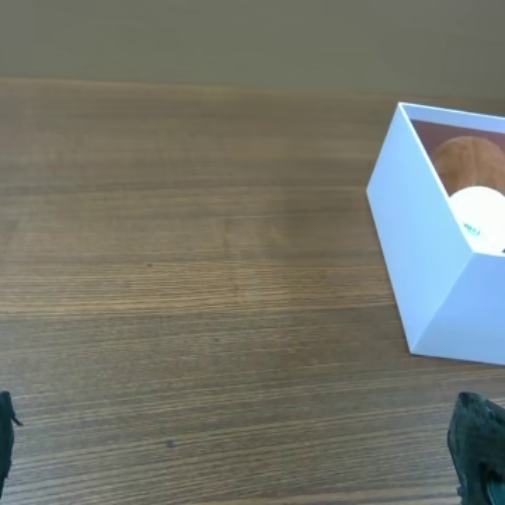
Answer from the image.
Work out how far the gripper fingertips are from the brown plush @ (467, 159). Report lengths in mm.
=> It measures 317 mm.
